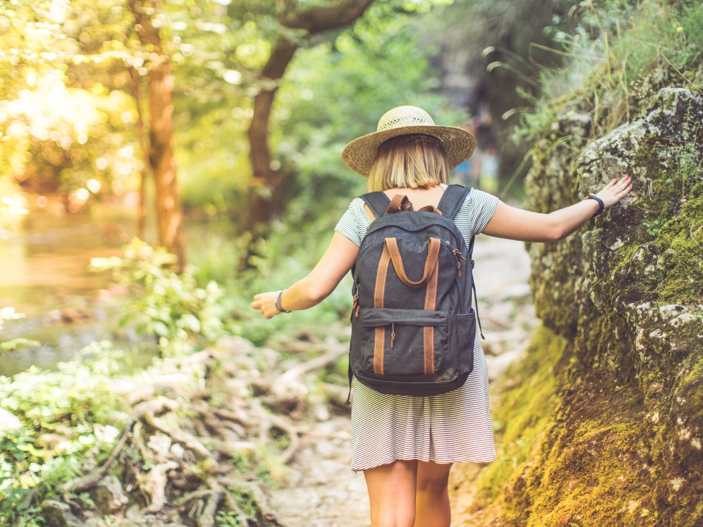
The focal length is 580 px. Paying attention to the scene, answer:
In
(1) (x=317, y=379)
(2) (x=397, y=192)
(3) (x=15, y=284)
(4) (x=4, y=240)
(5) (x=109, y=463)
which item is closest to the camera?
(2) (x=397, y=192)

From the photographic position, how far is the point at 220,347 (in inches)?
206

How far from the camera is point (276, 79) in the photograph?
7.64 m

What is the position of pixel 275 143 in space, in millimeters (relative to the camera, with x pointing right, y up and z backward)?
(-1424, 2254, -10831)

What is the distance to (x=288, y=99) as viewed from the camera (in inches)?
426

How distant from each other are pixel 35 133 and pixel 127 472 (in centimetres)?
217

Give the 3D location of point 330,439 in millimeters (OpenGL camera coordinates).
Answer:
(-167, -1384, -4535)

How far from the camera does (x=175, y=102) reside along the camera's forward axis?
8.48 meters

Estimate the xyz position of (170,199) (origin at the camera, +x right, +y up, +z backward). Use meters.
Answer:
(-1.86, 0.65, -5.92)

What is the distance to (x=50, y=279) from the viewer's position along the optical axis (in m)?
8.86

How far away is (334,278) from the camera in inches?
86.7

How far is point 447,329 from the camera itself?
2.00 m

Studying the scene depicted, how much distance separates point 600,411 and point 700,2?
213 centimetres

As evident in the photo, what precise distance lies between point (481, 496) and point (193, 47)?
5.13 meters

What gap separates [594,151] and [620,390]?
44.6 inches

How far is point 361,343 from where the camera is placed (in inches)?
82.3

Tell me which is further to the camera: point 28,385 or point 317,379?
point 317,379

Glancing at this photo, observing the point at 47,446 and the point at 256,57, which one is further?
the point at 256,57

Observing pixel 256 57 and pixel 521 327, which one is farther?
pixel 256 57

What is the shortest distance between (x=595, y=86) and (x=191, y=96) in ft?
20.3

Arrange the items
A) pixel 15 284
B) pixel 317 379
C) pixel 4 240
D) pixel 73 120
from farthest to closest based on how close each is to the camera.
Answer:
1. pixel 4 240
2. pixel 15 284
3. pixel 317 379
4. pixel 73 120

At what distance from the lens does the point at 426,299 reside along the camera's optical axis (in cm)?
201

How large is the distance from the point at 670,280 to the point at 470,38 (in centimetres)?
931
